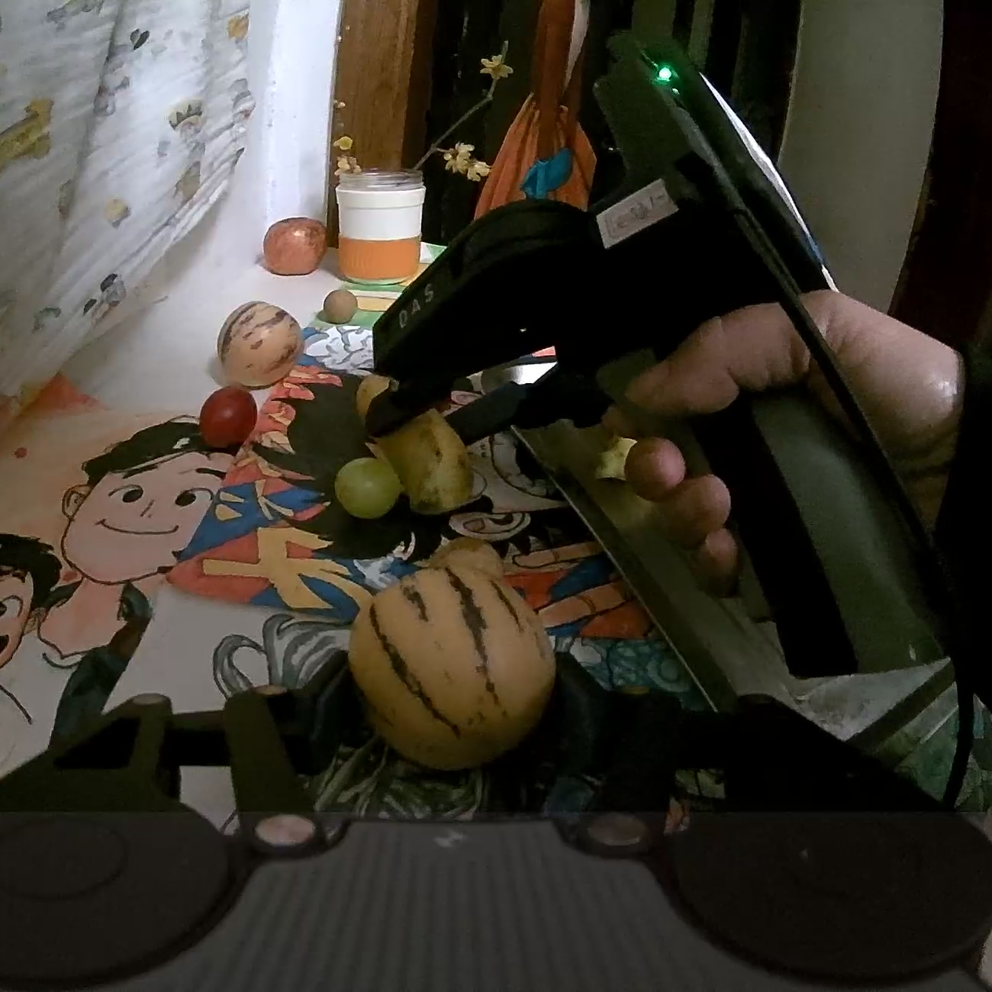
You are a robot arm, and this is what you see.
Q1. Width of the striped pepino melon near (452, 662) please.
A1. Around 0.044 metres

Q2. Which sits closer to the camera, the reddish fruit near (227, 414) or the striped pepino melon near (452, 662), in this frame?
A2. The striped pepino melon

Q3. Tell me the distance between the green grape near (367, 487) and the reddish fruit near (227, 414).
A3. Around 0.090 metres

Q4. What width must the gripper clear to close on the green grape?
A4. Around 0.026 metres

Q5. How far from the camera would you say the small brown ball near (341, 304) is?
A5. Around 0.402 metres

